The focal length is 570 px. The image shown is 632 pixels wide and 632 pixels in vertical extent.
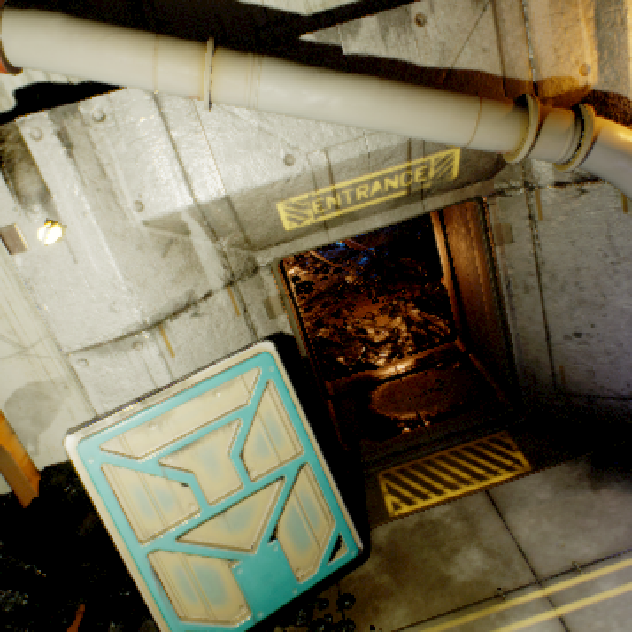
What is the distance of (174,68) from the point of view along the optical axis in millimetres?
3466

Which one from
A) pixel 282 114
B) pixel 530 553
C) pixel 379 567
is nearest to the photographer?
pixel 282 114

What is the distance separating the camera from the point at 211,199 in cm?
407

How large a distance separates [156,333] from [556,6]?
3.68 meters

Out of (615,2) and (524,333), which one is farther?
(524,333)

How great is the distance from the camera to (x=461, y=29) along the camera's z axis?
12.5ft

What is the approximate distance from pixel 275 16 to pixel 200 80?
88 cm

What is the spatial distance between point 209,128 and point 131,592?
13.4 feet

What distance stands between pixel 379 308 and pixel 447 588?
5.10 metres

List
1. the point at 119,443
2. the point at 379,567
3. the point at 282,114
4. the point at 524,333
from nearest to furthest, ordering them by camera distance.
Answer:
the point at 282,114 → the point at 119,443 → the point at 379,567 → the point at 524,333

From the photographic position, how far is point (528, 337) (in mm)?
5312

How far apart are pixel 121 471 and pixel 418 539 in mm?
2538

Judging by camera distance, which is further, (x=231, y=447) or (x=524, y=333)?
(x=524, y=333)

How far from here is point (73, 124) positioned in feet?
12.4

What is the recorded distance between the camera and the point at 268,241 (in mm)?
4706

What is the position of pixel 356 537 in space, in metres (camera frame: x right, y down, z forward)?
(0.35, 1.85, 4.75)

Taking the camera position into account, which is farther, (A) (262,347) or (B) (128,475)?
(A) (262,347)

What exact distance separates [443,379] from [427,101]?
13.0 ft

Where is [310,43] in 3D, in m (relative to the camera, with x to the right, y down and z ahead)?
(-0.03, -1.81, 3.76)

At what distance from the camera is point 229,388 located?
436cm

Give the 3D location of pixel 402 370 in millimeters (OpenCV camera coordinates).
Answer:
(1125, 698, 7197)

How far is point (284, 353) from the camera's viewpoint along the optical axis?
5.13 m

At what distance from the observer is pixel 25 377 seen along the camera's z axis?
15.6 ft
